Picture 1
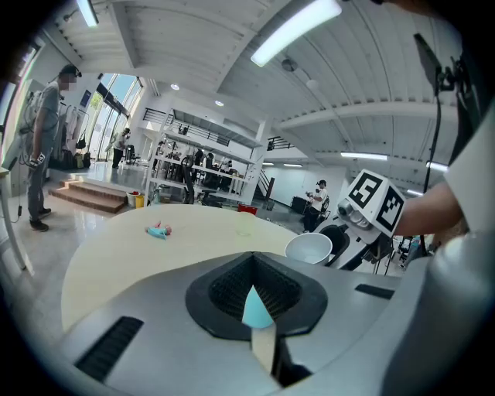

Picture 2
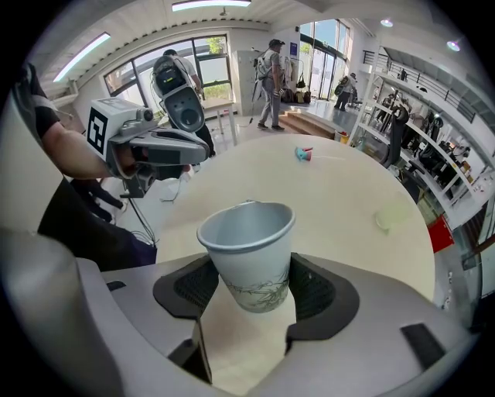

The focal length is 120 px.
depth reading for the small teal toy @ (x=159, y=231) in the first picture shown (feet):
1
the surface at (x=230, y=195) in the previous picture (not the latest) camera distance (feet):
8
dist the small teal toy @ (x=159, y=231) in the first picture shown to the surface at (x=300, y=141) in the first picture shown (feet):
14
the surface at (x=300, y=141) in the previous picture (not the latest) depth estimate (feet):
11
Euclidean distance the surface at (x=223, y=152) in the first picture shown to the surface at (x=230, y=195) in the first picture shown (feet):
3
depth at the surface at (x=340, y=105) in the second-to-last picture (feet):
5
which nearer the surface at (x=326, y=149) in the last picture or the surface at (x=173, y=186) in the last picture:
surface at (x=326, y=149) in the last picture
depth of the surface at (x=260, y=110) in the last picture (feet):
10
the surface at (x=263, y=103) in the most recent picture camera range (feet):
10
